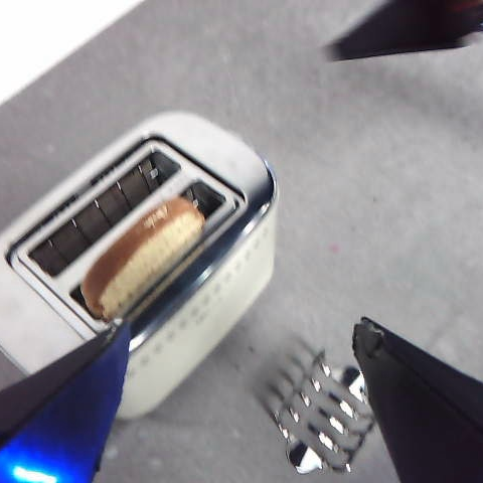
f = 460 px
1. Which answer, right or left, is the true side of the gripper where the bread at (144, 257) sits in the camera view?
left
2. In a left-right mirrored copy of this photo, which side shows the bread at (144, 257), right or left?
right
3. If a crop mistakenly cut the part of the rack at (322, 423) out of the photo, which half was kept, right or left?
left
